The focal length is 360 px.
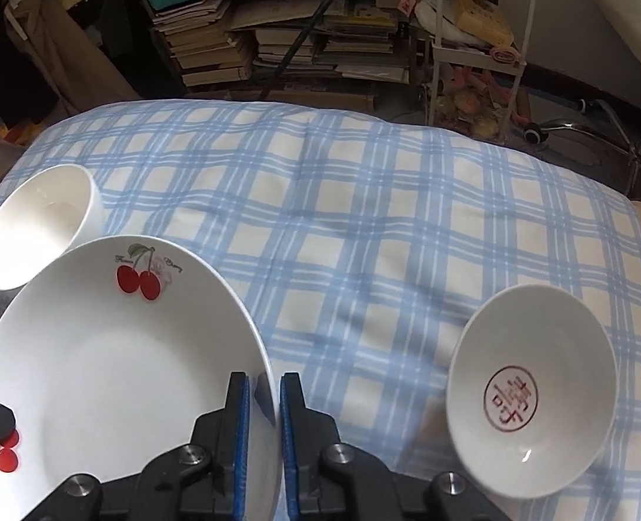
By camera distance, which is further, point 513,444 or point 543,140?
point 543,140

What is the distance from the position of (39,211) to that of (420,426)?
1.246 feet

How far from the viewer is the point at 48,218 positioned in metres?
0.284

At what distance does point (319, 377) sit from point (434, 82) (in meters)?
0.701

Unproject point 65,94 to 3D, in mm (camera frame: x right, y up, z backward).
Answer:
(-732, 525, -808)

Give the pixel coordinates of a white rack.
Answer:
(476,7)

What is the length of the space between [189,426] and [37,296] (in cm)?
11.4

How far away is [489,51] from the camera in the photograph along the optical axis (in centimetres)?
57.7

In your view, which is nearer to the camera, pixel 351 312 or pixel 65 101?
pixel 351 312

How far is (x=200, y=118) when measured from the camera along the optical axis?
1.188 feet

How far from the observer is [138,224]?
0.969 ft

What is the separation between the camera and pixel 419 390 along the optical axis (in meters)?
0.210

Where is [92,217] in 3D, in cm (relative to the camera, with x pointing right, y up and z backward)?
(-17.8, 3.7, -24.5)

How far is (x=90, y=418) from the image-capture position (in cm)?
14.6

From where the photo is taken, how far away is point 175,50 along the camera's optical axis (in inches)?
33.17

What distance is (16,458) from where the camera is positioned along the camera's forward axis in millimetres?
123

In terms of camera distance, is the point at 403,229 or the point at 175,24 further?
the point at 175,24

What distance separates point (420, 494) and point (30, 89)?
1186 mm
